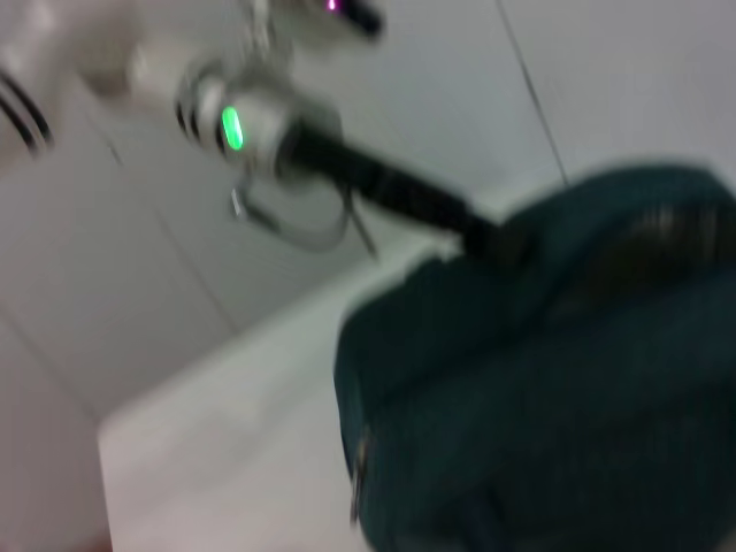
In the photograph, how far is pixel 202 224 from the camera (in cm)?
131.3

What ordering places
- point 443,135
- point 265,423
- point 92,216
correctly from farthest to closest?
1. point 92,216
2. point 443,135
3. point 265,423

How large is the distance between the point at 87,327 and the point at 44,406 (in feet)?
0.755

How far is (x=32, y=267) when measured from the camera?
1.298 meters

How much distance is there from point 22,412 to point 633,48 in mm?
1370

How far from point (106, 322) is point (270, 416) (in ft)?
2.624

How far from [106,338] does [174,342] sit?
5.06 inches

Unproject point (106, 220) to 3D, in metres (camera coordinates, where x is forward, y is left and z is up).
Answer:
(1.282, 0.493, 0.106)

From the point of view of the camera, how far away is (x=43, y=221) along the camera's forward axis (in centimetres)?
126.6

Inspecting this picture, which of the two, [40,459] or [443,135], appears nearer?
[443,135]

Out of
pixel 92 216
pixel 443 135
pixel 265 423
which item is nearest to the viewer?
pixel 265 423

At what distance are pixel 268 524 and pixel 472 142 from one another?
533mm

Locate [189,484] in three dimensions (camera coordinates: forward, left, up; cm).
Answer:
(64.0, 17.1, -18.9)

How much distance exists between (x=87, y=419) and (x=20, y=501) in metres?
0.262

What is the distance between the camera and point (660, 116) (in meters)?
0.581

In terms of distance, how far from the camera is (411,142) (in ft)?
3.351

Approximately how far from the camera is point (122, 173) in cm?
125.7

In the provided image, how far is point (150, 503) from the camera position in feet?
2.093

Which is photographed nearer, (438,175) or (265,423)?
(265,423)

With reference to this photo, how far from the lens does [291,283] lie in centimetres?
138.7

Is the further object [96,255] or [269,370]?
[96,255]

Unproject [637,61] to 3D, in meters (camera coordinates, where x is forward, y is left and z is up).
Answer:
(0.564, -0.210, 0.174)

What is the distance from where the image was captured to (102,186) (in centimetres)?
125.9
